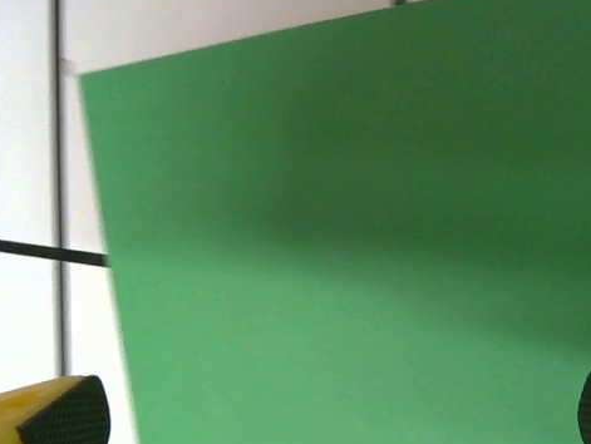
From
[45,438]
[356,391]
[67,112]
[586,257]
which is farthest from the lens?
[67,112]

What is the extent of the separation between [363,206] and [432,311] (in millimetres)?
31

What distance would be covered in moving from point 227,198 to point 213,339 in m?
0.04

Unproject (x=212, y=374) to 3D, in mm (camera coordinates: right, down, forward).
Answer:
(-23, 44, 144)

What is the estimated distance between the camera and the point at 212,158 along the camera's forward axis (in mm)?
135

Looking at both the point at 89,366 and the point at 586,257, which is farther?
the point at 89,366

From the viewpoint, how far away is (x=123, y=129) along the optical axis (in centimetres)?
14.4

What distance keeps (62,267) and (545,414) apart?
0.14 m

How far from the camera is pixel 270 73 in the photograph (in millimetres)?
126

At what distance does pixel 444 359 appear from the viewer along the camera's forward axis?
0.12m

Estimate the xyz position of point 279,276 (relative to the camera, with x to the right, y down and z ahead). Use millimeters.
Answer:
(-4, 14, 133)

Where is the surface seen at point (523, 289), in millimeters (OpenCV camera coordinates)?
(53, 16, 112)

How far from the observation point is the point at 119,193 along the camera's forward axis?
0.15 meters

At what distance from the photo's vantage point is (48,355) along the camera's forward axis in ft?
0.54

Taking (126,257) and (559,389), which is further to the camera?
(126,257)

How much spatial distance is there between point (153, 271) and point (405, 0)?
0.10 m

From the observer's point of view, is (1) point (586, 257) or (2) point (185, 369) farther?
(2) point (185, 369)

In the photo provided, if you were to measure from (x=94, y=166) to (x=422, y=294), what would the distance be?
10.0 centimetres

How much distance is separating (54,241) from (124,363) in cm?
4.3

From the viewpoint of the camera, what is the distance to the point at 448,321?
0.390 ft

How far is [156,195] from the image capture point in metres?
0.14

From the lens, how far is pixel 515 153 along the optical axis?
109mm

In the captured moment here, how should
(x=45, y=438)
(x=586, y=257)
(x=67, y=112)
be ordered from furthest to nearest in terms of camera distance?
(x=67, y=112) > (x=586, y=257) > (x=45, y=438)
